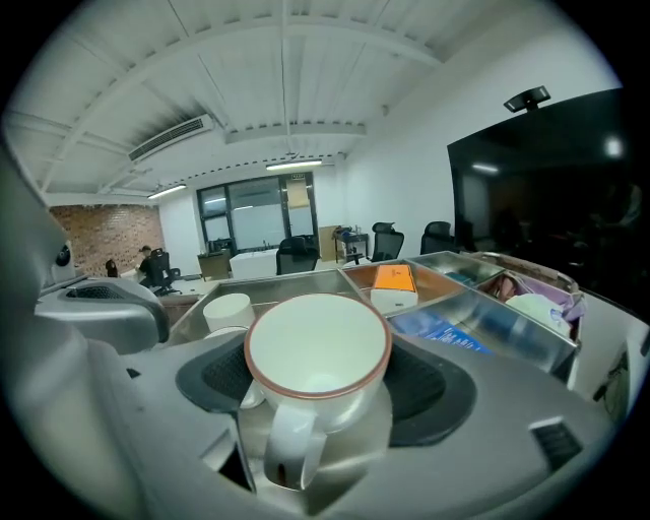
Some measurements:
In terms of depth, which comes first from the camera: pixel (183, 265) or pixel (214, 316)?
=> pixel (214, 316)
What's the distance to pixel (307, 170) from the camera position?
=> ~3.71m
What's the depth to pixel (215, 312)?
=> ~0.21m
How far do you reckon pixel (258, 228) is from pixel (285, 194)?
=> ~1.18m
